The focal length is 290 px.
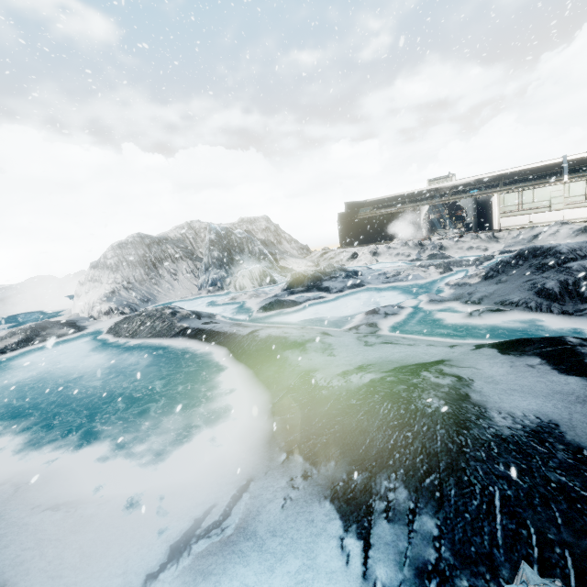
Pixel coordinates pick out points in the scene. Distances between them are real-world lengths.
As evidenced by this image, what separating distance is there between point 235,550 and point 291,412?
2202 millimetres

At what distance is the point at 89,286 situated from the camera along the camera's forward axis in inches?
795

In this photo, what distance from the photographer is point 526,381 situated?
14.2 ft

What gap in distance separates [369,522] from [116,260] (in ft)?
75.7

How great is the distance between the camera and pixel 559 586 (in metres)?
1.84

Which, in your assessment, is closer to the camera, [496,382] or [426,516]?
[426,516]

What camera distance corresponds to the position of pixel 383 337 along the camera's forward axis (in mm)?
7496

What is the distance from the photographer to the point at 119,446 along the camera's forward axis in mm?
5473

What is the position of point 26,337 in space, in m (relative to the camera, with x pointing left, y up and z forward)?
(12.75, -2.08, 14.00)

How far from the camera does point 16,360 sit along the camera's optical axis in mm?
12219

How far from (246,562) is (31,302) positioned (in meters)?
36.9

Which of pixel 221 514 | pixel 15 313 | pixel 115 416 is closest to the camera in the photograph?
pixel 221 514

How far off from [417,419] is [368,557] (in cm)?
157

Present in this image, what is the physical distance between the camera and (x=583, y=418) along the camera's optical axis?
353cm

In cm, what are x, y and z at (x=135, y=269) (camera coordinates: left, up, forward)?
(1161, 178, 2153)

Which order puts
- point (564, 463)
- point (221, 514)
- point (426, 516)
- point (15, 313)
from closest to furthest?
point (426, 516) < point (564, 463) < point (221, 514) < point (15, 313)

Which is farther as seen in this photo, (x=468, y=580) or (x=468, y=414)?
(x=468, y=414)

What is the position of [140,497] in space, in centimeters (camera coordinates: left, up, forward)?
(214, -286, 412)

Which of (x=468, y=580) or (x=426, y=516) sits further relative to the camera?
(x=426, y=516)

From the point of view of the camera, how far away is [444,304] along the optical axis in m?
10.2

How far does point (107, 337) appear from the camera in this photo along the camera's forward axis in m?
13.1

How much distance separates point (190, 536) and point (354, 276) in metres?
14.3

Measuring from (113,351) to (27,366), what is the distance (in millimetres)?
3282
